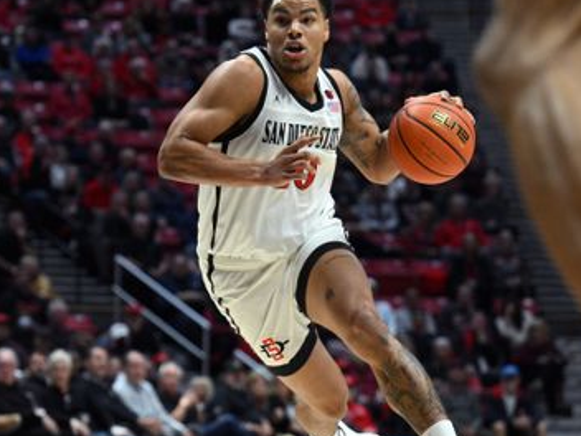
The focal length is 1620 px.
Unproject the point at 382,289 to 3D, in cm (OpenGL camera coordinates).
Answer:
(98, -77, -1739)

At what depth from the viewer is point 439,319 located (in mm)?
16609

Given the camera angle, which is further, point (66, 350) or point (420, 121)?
point (66, 350)

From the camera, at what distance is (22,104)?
18.4 m

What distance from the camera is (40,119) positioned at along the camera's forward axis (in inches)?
719

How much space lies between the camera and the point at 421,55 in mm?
20546

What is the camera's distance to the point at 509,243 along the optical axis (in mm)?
18134

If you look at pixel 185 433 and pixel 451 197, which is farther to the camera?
pixel 451 197

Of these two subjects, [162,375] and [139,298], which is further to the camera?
[139,298]

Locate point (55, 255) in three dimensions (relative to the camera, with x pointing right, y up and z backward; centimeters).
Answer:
(-250, -39, -1717)

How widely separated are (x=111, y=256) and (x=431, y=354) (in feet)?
11.2

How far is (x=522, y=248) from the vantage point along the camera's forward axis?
66.4 ft

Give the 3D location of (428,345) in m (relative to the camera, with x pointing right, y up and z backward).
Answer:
(1.35, -1.26, -15.98)

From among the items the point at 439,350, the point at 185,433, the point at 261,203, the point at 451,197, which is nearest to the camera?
the point at 261,203

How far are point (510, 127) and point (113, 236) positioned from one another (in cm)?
1417

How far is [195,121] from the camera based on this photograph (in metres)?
6.35

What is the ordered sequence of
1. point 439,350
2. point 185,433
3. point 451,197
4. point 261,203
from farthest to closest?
point 451,197, point 439,350, point 185,433, point 261,203

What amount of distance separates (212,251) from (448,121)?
108cm

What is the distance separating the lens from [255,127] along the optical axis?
6545mm

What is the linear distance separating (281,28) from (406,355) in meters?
1.56

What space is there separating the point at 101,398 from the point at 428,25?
10.8m

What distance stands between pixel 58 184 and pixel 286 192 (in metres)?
11.2

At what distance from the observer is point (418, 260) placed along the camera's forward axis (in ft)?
58.6
